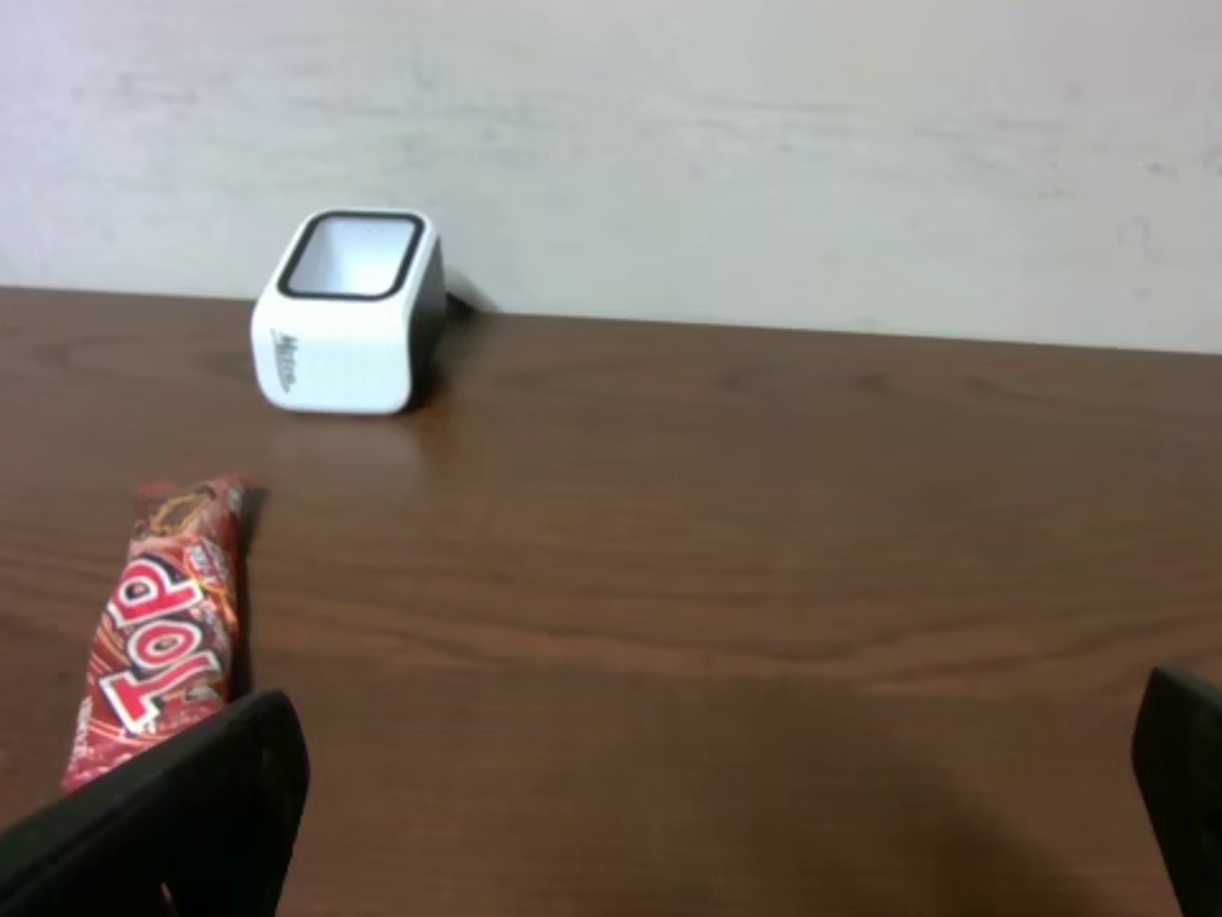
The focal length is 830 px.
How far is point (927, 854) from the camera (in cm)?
25.9
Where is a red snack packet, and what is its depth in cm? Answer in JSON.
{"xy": [169, 625], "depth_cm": 30.3}
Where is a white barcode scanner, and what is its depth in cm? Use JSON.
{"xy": [350, 296], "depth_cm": 46.3}
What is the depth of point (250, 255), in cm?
60.1
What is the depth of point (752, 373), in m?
0.546
